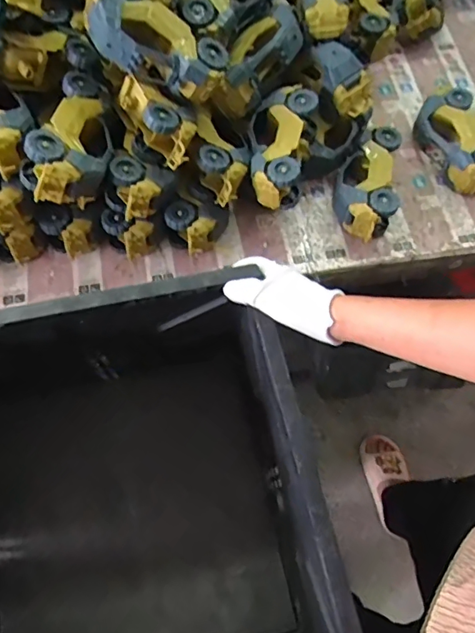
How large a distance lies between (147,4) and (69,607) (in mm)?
744

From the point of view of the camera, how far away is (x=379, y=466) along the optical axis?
3.857 ft

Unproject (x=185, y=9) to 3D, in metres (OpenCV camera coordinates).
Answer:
(-0.060, -0.357, 0.579)

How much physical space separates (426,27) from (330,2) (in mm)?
198

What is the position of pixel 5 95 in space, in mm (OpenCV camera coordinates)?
(-263, -251, 568)

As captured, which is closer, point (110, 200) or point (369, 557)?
point (110, 200)

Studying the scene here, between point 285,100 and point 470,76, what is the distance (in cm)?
32.1

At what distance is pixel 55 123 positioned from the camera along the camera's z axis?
537mm

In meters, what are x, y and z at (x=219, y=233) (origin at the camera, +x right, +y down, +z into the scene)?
(-0.024, -0.110, 0.659)

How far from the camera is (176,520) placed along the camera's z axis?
0.711 meters

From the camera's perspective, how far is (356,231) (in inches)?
26.27

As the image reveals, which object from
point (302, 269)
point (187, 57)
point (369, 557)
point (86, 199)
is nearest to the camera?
point (187, 57)

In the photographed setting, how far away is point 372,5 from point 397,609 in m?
1.200

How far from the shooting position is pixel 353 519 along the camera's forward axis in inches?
47.57

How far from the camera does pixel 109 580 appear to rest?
681 millimetres

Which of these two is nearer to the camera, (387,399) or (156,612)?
(156,612)

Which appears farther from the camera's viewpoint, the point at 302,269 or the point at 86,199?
the point at 302,269

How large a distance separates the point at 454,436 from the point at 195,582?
81.1 centimetres

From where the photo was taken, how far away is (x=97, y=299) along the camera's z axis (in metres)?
0.520

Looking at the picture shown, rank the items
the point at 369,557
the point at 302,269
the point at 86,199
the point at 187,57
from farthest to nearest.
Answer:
the point at 369,557 → the point at 302,269 → the point at 86,199 → the point at 187,57

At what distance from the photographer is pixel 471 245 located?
0.677 m

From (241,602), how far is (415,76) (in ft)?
2.639

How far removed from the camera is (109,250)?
66.3 cm
